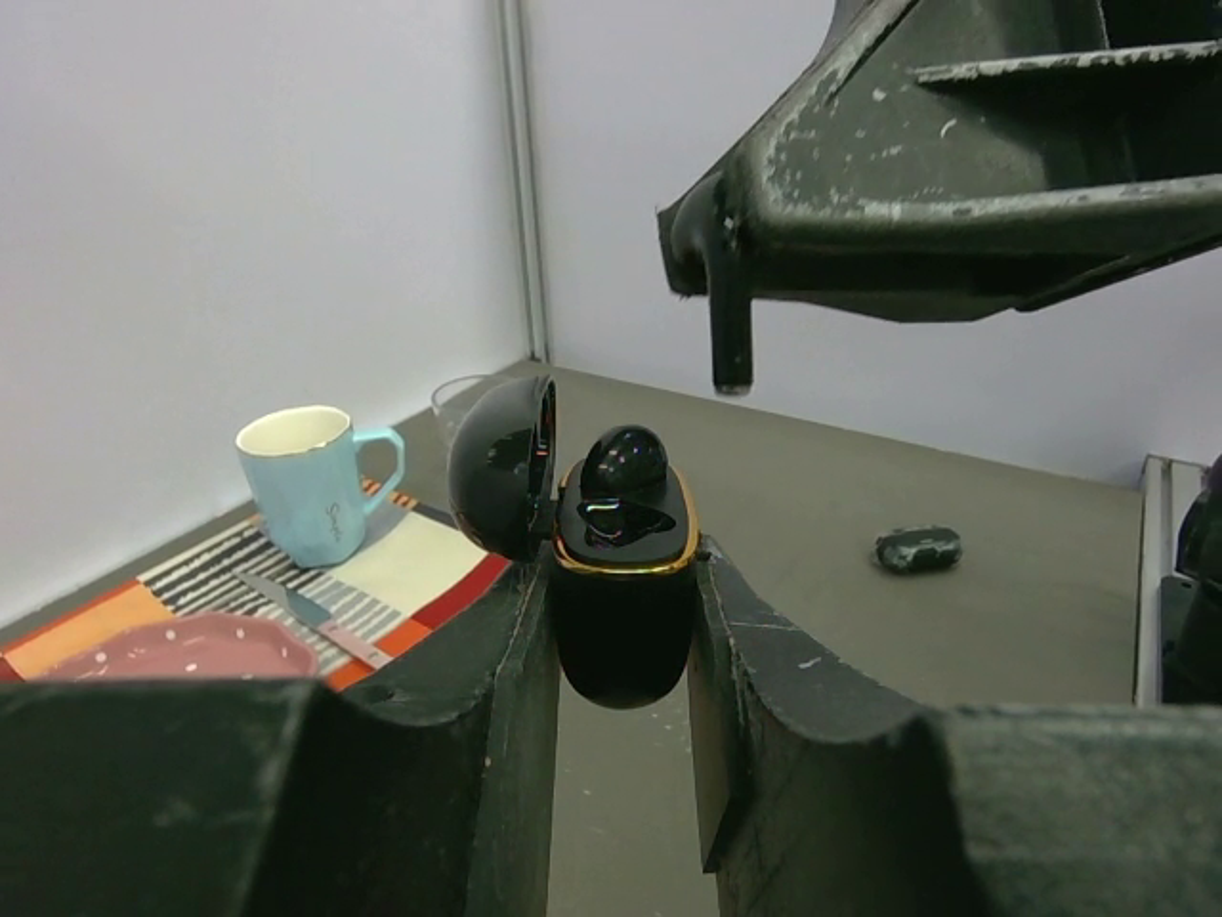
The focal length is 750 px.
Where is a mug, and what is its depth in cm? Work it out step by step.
Location: (298, 449)
Endpoints: (306, 407), (356, 549)
Apparent size = √((356 - 306)² + (549 - 407)²) = 151 px
Real size ≈ 12.0 cm
Distance = focal length × real size / apparent size = 750 × 12.0 / 151 = 59.6 cm
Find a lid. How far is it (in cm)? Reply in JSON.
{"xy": [503, 453], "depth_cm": 10.6}
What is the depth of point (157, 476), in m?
0.65
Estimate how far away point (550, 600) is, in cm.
11.2
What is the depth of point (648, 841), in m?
0.38
